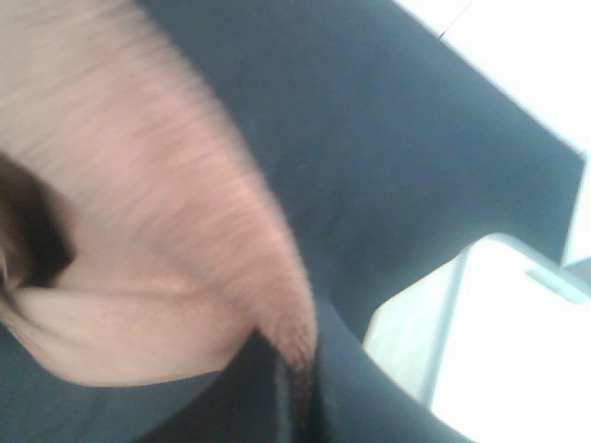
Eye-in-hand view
Please compare the point at (223, 408) and the point at (97, 429) and say which is nearer to the camera.
=> The point at (223, 408), it seems.
Length of the straight line joining the point at (97, 429) and the point at (317, 369) in inches? Round it.
=> Best guess: 19 inches.
How far apart are the point at (85, 420) and the point at (273, 401) in real space, point to point in inches? Round it.
=> Around 19 inches.
Where along the depth axis is the point at (235, 401), counting from the camera in inches? Round it.
=> It's about 3 inches away.
How far does the point at (273, 401) lie from the point of view of this shot in inches? Round it.
=> Approximately 3 inches.
Figure out the depth difference between the point at (85, 420) and the closer point at (317, 369)
[inches] Round it.
=> The gap is 15 inches.
